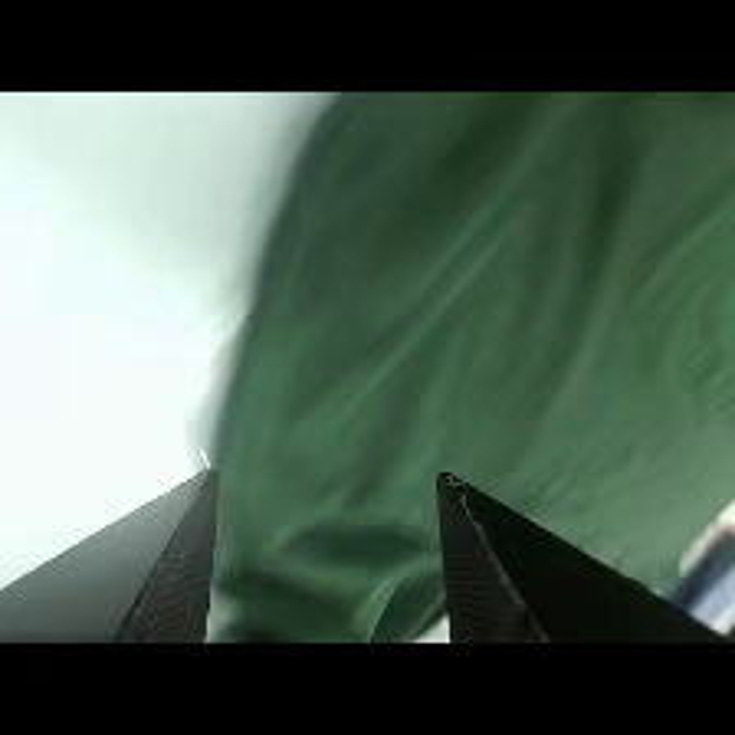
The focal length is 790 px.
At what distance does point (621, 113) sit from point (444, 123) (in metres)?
0.081

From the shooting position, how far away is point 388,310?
0.254 metres

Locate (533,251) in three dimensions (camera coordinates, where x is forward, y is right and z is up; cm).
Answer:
(28.1, 6.8, 4.6)

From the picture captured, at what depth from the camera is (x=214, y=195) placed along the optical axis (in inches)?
7.43

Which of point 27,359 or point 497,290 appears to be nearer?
point 27,359

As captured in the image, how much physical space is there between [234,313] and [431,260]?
0.071 m

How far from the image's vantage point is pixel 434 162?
0.740ft

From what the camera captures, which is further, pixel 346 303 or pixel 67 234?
pixel 346 303

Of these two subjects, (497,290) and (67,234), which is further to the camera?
(497,290)

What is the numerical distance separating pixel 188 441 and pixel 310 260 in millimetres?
65

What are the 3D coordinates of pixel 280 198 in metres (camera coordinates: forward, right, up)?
(0.201, -0.016, 0.046)

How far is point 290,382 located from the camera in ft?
0.809

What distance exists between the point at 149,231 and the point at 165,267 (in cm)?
1.2

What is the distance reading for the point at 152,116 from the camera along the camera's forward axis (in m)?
0.167

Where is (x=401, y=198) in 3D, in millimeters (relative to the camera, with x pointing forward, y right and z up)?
(227, 17, 52)

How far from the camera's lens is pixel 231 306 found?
0.700 ft

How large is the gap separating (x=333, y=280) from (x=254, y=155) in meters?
0.052

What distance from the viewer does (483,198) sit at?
0.248 metres

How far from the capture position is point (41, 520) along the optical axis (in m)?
0.220

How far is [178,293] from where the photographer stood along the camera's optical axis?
0.200 m

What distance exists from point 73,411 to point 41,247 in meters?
0.050
